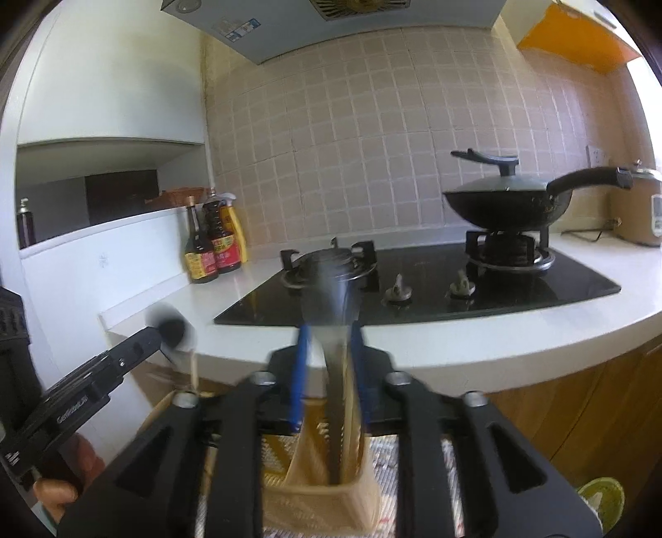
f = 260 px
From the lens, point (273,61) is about 69.6 cm away.
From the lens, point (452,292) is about 34.7 cm away.
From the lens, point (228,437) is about 5.1 cm away.
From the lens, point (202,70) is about 74.7 cm away.
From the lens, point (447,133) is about 64.9 cm away.
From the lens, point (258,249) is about 93.3 cm away.
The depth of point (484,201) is 37.6 cm.
